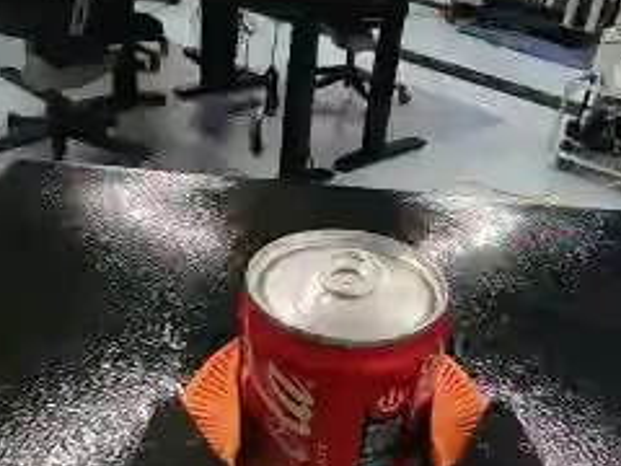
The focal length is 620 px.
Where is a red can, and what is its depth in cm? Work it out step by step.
Position in the image: (342, 431)
Opposite edges: (244, 412), (425, 412)
Span in pixels = 425 - 244 = 181 px
Actual span ~ 4.8 cm
Depth = focal length * actual span / span in pixels = 620 * 4.8 / 181 = 16.4 cm
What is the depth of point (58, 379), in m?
0.277
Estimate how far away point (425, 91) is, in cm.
376.3
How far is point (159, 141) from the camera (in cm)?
262.6
